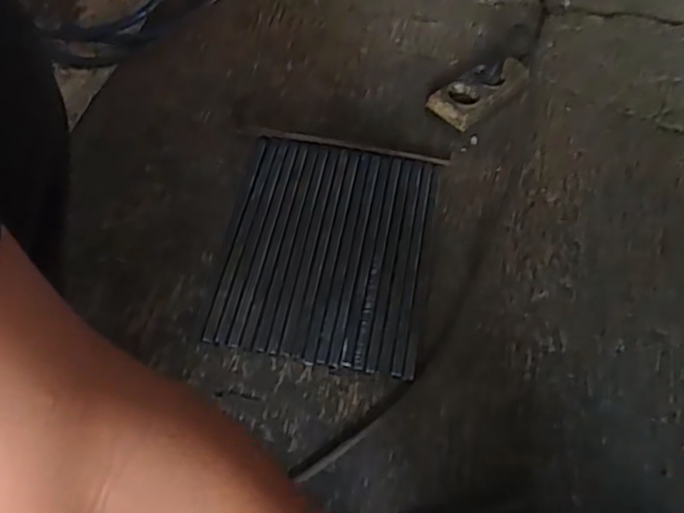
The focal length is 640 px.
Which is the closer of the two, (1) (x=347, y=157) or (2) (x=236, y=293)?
(2) (x=236, y=293)

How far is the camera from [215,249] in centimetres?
67.7

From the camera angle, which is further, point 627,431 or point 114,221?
point 114,221

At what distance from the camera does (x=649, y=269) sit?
2.241ft

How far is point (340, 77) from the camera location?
2.607 feet

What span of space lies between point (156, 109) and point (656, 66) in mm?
661

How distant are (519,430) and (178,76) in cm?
59.0

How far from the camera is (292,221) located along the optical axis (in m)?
0.68

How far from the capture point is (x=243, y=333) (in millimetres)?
615

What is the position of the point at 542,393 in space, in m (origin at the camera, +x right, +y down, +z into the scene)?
(0.188, 0.129, 0.604)

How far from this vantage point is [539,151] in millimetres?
765

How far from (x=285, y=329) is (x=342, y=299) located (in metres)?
0.06

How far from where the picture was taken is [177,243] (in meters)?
0.68

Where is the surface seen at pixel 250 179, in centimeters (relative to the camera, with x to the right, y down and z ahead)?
(-10.2, -8.5, 71.6)

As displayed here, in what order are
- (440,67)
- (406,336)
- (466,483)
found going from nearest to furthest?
(466,483) < (406,336) < (440,67)

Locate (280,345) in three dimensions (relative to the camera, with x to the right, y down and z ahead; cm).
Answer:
(-5.9, 8.4, 61.0)

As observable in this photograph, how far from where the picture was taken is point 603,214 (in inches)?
28.55

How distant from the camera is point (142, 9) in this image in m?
0.86

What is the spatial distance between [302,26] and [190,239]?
368 millimetres

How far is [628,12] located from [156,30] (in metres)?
0.68

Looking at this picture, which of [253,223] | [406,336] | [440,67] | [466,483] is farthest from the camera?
[440,67]

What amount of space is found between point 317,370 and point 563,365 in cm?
23.7

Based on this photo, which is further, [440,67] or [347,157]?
[440,67]
